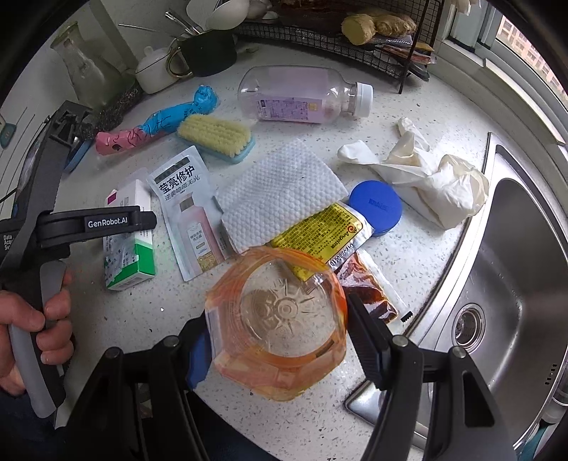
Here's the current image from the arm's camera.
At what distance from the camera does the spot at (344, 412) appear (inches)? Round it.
Roughly 5 in from the viewpoint.
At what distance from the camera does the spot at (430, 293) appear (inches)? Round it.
Roughly 6 in from the viewpoint.
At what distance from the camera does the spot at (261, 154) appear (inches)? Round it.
Roughly 8 in from the viewpoint.
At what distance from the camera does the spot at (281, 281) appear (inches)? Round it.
Roughly 4 in from the viewpoint.
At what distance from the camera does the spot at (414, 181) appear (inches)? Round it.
Roughly 6 in from the viewpoint.
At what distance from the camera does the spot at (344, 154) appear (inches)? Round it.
Roughly 7 in from the viewpoint.
